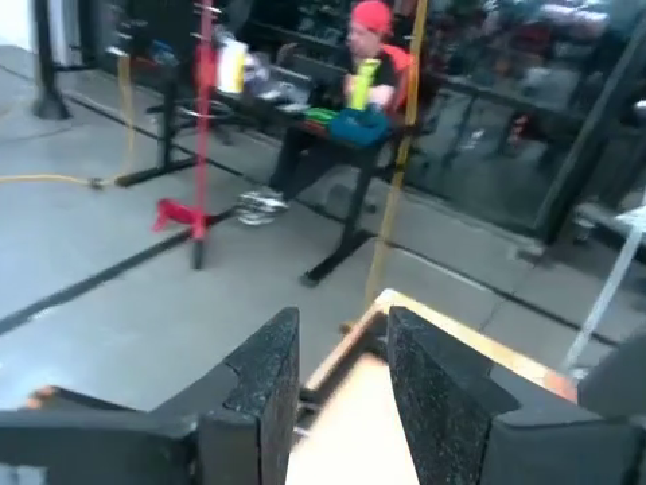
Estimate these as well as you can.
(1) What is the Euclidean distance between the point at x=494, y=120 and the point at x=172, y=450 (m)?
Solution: approx. 3.54 m
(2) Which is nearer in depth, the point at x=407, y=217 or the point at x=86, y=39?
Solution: the point at x=407, y=217
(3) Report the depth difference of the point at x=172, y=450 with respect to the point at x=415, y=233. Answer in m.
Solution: approx. -2.91 m
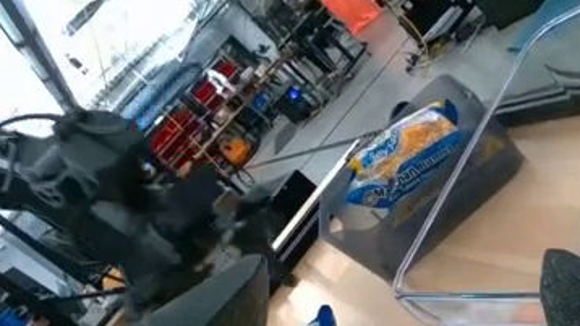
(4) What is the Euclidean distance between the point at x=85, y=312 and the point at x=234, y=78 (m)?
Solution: approx. 2.66 m
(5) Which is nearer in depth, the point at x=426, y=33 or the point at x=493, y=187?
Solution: the point at x=493, y=187
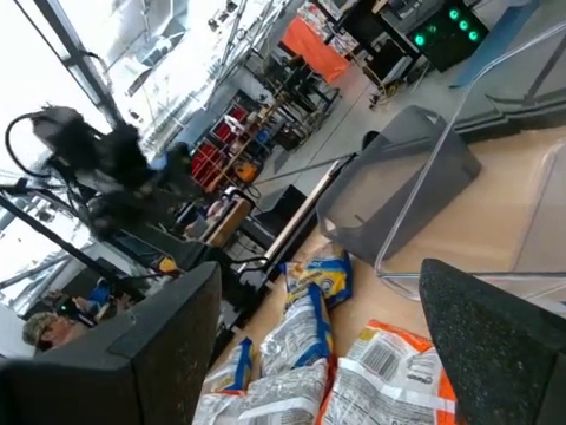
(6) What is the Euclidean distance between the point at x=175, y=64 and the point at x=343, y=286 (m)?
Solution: approx. 4.44 m
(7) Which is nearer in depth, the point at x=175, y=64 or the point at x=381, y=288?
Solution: the point at x=381, y=288
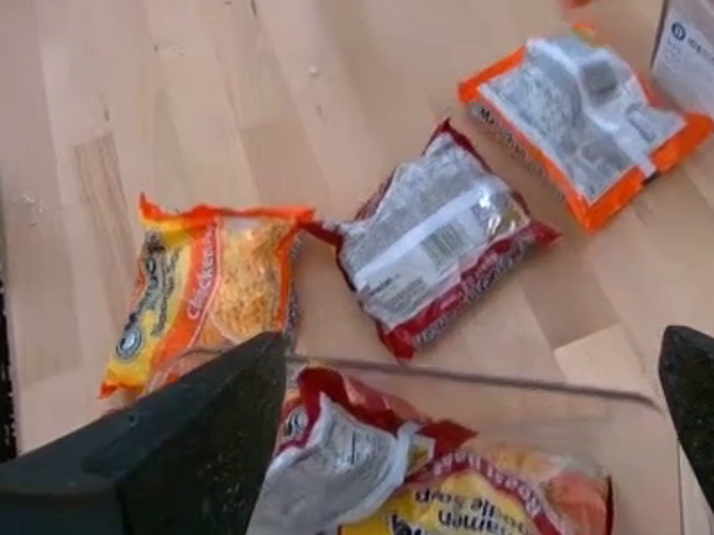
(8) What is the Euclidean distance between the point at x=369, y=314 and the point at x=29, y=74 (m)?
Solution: approx. 0.38 m
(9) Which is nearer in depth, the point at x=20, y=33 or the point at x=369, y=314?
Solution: the point at x=369, y=314
